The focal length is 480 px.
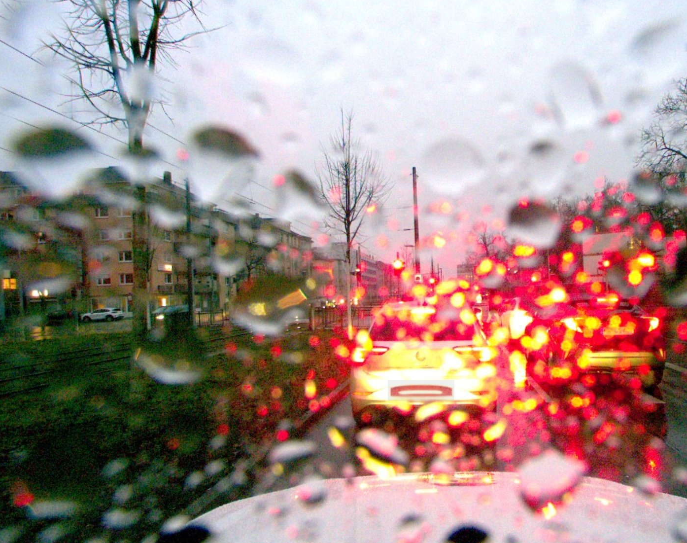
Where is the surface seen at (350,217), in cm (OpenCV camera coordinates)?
(36, -161, 1489)

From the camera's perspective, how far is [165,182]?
547 centimetres

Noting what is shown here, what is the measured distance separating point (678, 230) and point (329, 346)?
1082 centimetres

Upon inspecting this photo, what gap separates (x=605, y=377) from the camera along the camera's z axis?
6.48 m

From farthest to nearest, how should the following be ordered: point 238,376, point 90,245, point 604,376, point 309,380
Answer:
1. point 90,245
2. point 238,376
3. point 309,380
4. point 604,376

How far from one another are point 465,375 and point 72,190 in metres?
73.8

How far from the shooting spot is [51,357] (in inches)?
623

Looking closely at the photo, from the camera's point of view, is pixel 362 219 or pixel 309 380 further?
pixel 362 219

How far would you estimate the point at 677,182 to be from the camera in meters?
12.4

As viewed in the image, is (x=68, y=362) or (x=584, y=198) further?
(x=68, y=362)

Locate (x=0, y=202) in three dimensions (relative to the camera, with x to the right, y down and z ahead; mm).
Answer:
(-40084, -8066, 69523)

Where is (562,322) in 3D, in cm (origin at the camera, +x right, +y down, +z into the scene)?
(349, 80, 701)

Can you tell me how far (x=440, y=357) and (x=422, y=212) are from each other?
27.1 metres

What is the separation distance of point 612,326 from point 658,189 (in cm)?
891

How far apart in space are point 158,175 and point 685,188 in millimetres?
13713

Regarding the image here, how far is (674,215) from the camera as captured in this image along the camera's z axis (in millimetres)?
12513

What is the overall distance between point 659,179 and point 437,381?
39.3 ft

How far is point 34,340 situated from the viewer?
78.4 ft

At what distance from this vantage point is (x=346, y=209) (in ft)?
48.6

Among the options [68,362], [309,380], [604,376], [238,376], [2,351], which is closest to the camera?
[604,376]

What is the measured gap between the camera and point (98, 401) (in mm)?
7998

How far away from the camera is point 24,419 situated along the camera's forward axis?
7.14 m

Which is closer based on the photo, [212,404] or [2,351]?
[212,404]
